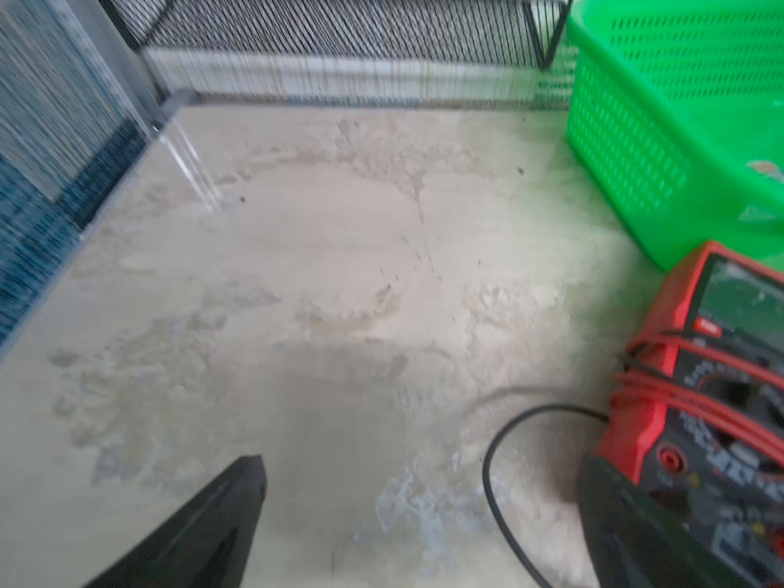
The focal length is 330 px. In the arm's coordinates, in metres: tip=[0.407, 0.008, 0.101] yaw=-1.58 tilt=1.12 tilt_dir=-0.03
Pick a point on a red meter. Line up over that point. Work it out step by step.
Red meter: at (733, 433)
Going straight down, the gripper lands at: (416, 505)
Gap right in the picture: about 0.123 m
Gap up in the picture: about 0.016 m
Picture right, in the arm's axes = (cos(yaw), sin(yaw)) = (cos(-1.58), sin(-1.58)) = (-0.009, -1.000)
Picture up, in the arm's axes = (-sin(yaw), cos(yaw)) = (1.000, -0.009)
Move = gap right * picture right + gap up * picture up = 0.123 * (-0.009, -1.000) + 0.016 * (1.000, -0.009) = (0.015, -0.123) m
New position = tip + move = (0.407, 0.008) + (0.015, -0.123) = (0.422, -0.115) m
Length of the move = sqrt(0.015^2 + (-0.123)^2) = 0.124 m
Lined up to begin with (within 0.02 m)? 0.124 >= 0.02, so no
